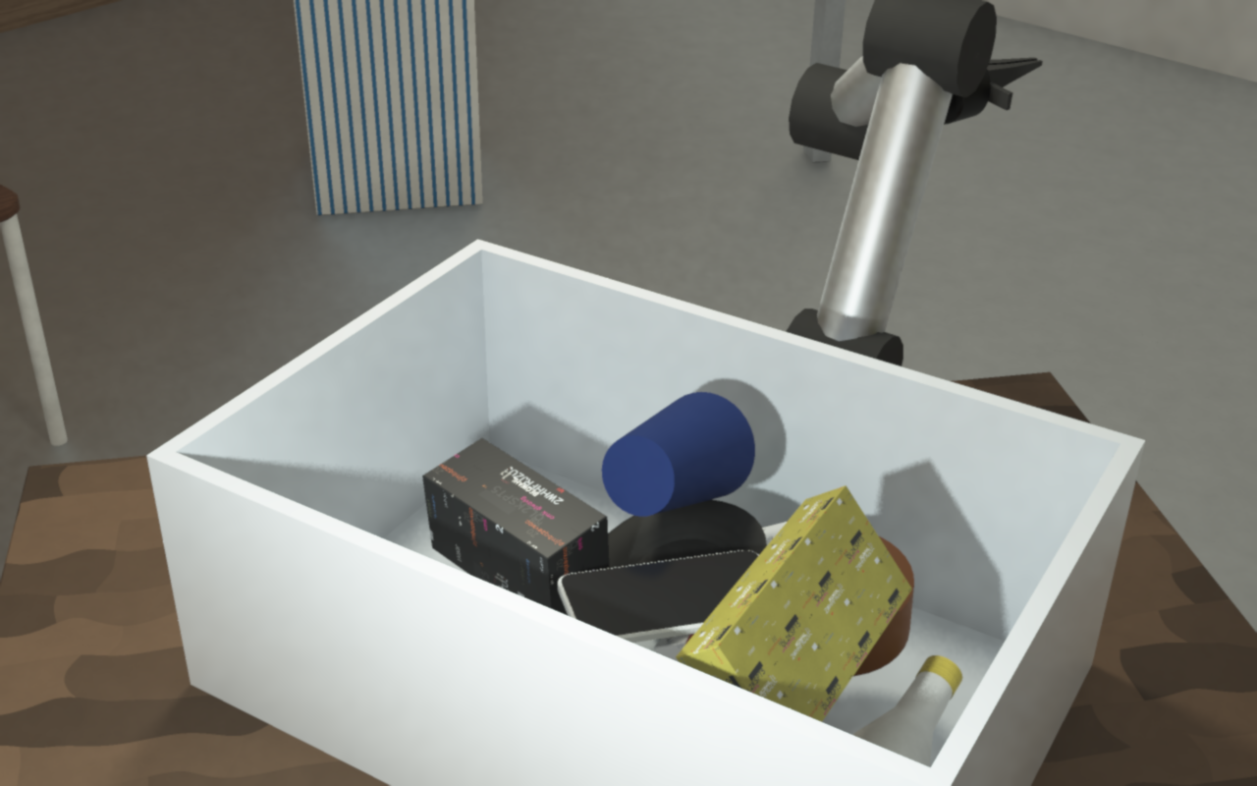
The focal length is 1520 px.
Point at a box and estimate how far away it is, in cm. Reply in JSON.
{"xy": [512, 524], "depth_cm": 110.0}
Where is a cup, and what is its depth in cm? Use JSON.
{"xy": [681, 456], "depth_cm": 110.9}
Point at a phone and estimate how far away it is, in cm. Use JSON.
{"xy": [653, 594], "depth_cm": 105.2}
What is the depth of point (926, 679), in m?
1.106
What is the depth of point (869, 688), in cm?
120.3
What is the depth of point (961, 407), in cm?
116.8
